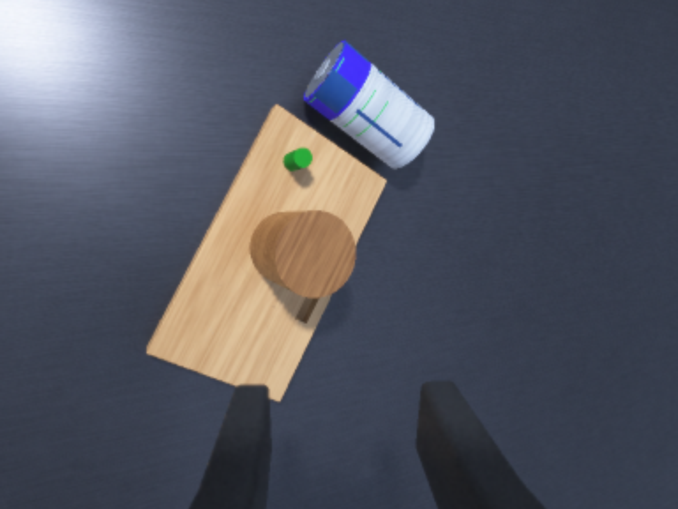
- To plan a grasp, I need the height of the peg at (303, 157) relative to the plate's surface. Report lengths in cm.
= 1.6
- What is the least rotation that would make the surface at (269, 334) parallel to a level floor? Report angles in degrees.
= 0
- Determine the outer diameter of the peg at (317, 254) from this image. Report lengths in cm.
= 3.6
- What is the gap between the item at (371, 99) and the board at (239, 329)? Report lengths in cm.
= 0.7
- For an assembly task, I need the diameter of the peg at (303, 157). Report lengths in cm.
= 0.9
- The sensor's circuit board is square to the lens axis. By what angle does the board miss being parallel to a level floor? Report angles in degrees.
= 27
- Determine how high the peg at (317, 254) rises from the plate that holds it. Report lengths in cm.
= 4.2
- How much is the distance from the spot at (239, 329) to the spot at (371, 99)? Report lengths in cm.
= 12.8
